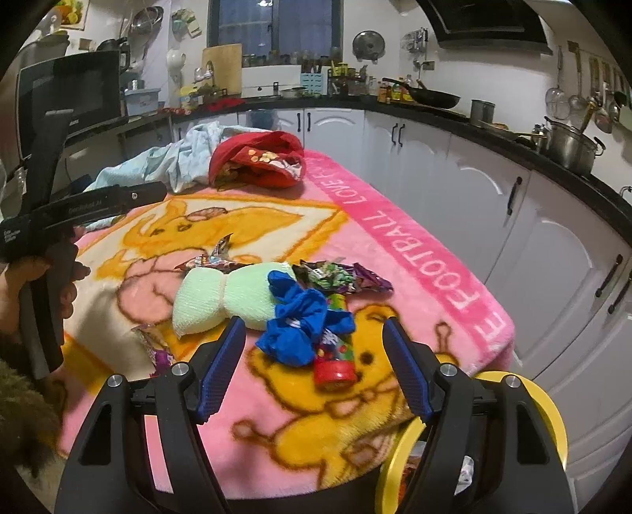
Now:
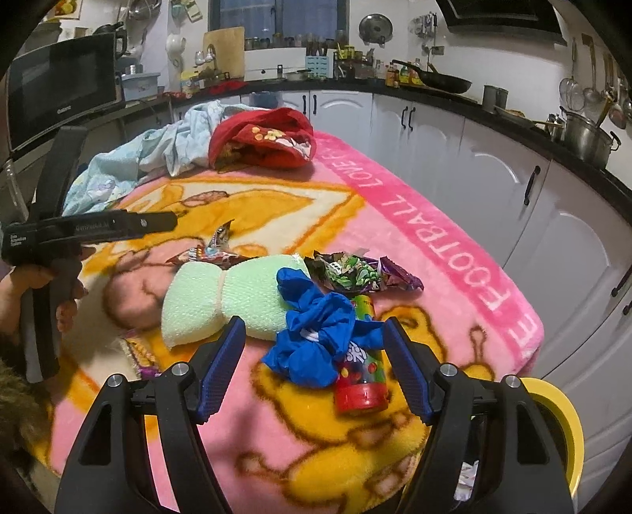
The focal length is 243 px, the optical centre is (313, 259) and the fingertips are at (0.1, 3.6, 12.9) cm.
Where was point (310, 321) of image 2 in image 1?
[293, 311]
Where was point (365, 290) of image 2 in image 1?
[341, 290]
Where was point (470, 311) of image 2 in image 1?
[437, 309]
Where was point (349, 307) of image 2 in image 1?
[323, 299]
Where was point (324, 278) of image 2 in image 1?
[307, 281]
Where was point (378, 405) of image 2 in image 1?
[348, 380]
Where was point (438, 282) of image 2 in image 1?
[409, 285]
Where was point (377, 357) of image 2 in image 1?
[347, 341]
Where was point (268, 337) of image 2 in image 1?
[261, 328]
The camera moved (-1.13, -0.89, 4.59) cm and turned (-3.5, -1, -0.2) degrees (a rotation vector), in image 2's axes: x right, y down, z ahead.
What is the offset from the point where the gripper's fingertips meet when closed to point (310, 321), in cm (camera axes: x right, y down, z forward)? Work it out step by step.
In image 1: (293, 311)
Lens distortion: small
Without the rotation = (293, 311) rotated by (3.5, 1, 0.2) degrees = (297, 296)
Shift in y = 296 - 321 = -25 px
Pixels from centre = 296 - 259 = 37 px
Depth = (focal length * move down - pixels from centre * move ahead) / shift = (243 * (-0.89) - 37 * 4.59) / (-25) = (-216.27 - 169.83) / (-25) = -386.1 / (-25) = 15.4 cm
Right of the camera = (x - centre x) * depth / focal length = (310 - 313) * 15.4 / 243 = -0.2 cm
Down from the camera = (y - centre y) * depth / focal length = (321 - 259) * 15.4 / 243 = 3.9 cm
Offset = (right, down, depth) - fingertips = (-0.2, 3.9, 15.4) - (0.1, 3.6, 12.9) = (-0.3, 0.3, 2.5) cm
Between the fingers? no
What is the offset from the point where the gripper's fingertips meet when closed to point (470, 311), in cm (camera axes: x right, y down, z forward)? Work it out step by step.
In image 1: (437, 309)
Lens distortion: too large to triangulate
Depth ≈ 20.1 cm
Right of the camera ≈ 15.6 cm
Down from the camera ≈ 5.2 cm
Offset = (right, down, depth) - fingertips = (15.6, 5.2, 20.1) - (0.1, 3.6, 12.9) = (15.5, 1.6, 7.2) cm
Between the fingers? no
